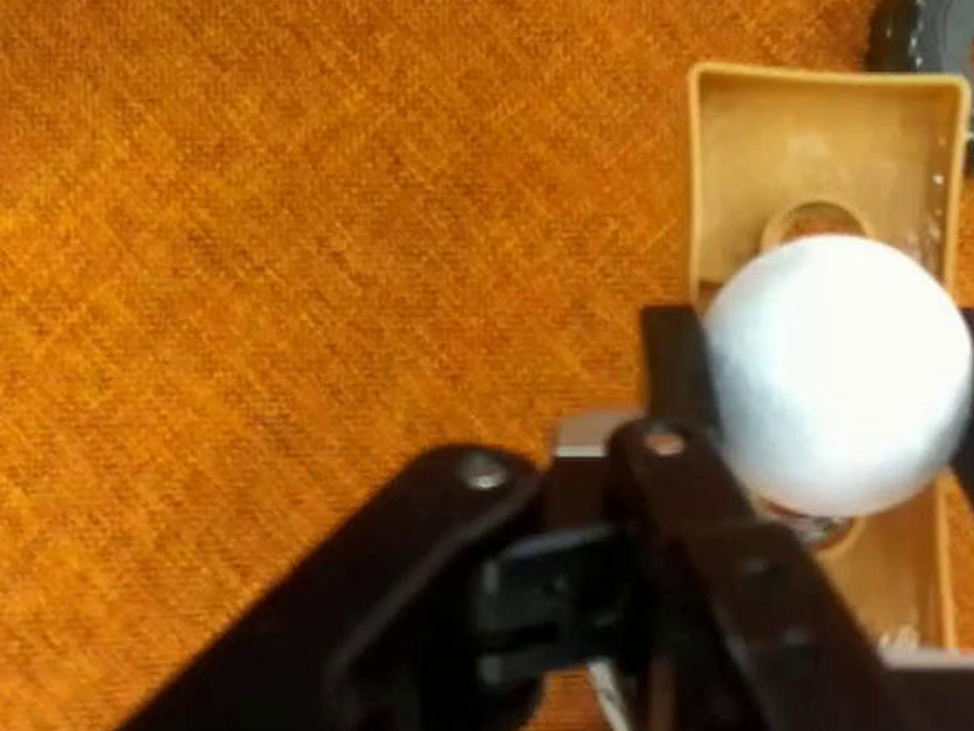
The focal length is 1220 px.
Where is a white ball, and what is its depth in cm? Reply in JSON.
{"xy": [831, 323], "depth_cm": 15.2}
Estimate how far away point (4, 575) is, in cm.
28.8
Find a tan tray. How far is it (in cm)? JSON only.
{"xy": [831, 149], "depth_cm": 19.1}
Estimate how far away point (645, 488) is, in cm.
11.6
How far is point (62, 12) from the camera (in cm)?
29.4
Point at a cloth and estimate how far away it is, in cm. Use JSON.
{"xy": [135, 32], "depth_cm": 29.4}
